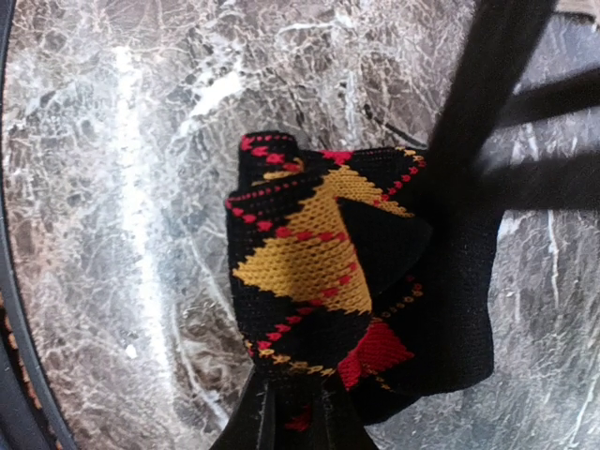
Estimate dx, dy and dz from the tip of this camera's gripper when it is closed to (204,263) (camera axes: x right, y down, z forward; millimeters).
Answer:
(-27, -40, 4)

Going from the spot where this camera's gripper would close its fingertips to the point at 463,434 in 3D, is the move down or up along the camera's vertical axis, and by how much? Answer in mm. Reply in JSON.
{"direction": "down", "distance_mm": 58}

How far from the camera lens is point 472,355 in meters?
0.08

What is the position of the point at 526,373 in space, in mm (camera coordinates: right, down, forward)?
(129, 82, 131)

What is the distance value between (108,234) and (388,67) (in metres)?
0.11

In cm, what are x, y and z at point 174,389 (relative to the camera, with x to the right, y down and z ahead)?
(-4.2, 5.9, 9.9)

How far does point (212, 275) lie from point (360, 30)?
3.85 inches

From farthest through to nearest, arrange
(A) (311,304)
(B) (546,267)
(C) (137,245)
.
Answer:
(B) (546,267) > (C) (137,245) > (A) (311,304)

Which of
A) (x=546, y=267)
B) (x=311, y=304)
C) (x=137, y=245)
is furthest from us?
(x=546, y=267)

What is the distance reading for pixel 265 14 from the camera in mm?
92

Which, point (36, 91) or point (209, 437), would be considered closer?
point (36, 91)

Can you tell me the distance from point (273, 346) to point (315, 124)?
67mm

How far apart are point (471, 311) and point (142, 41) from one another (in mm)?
133

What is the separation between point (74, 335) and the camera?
0.300ft

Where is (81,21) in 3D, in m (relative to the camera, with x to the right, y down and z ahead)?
(-0.074, -0.072, 0.081)

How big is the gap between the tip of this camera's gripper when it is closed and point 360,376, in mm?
22

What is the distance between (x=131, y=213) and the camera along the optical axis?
9.2 cm

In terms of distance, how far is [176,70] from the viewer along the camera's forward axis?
8.9 cm

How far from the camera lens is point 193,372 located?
10.0 cm

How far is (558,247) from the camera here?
12.5 cm

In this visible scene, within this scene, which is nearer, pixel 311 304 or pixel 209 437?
pixel 311 304

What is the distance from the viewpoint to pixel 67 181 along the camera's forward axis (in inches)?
3.41

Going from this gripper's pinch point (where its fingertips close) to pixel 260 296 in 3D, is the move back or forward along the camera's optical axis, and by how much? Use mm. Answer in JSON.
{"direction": "back", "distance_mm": 25}

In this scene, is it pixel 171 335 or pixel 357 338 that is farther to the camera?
pixel 171 335

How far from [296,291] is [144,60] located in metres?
0.09

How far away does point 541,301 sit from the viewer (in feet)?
0.41
